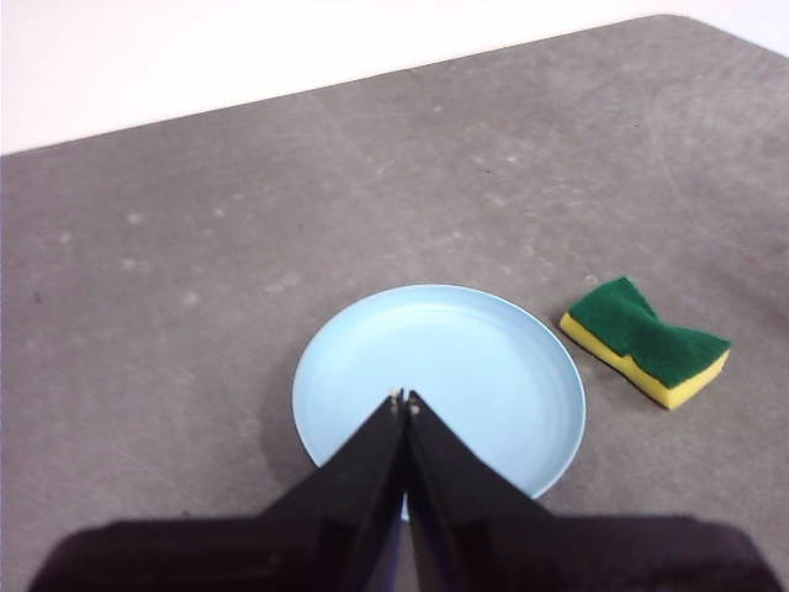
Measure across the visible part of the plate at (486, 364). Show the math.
Actual size ~ 20.5 cm
Opposite edges: (298, 363), (585, 404)
Size in the image = sqrt((585 - 298)**2 + (404 - 363)**2) = 290 px
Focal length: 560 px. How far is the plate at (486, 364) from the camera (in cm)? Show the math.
Distance = focal length * actual size / size in the image = 560 * 20.5 / 290 = 39.6 cm
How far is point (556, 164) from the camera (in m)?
0.67
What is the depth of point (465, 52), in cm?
89.8
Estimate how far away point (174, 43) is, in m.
0.68
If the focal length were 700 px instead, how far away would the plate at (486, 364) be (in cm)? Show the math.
Distance = focal length * actual size / size in the image = 700 * 20.5 / 290 = 49.5 cm
